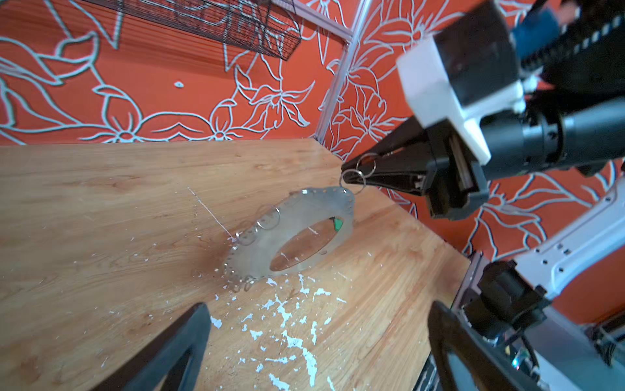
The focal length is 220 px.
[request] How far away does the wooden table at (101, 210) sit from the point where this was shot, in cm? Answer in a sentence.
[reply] The depth of the wooden table at (101, 210) is 37.0 cm.
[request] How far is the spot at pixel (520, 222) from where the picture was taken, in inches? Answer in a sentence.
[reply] Seen from the camera, the spot at pixel (520, 222) lies at a depth of 24.0 in.
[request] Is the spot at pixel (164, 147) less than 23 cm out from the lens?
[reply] No
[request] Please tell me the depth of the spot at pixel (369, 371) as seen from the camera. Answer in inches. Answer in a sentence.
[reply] The spot at pixel (369, 371) appears at a camera distance of 12.3 in.
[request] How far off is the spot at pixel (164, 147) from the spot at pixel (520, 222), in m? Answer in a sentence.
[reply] In the real scene, the spot at pixel (520, 222) and the spot at pixel (164, 147) are separated by 0.978 m, point to point.
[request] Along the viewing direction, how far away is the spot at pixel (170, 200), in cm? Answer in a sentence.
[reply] The depth of the spot at pixel (170, 200) is 43.6 cm.
